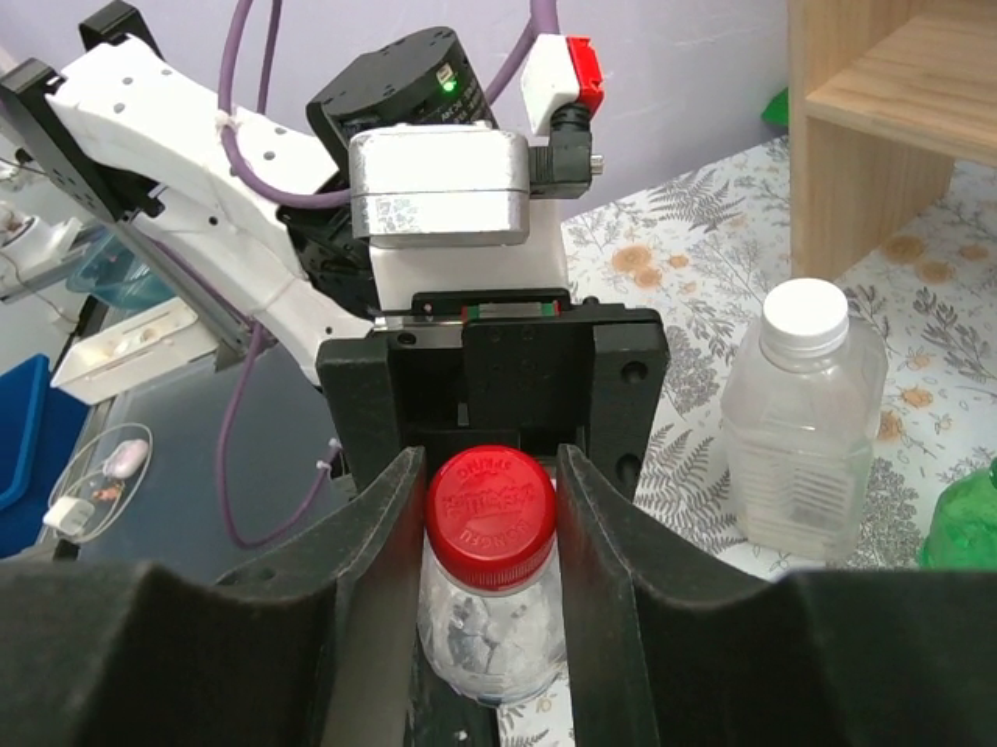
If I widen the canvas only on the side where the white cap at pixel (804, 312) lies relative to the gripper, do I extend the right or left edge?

right

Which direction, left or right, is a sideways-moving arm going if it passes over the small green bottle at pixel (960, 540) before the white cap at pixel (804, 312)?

left

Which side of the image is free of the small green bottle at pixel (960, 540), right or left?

left

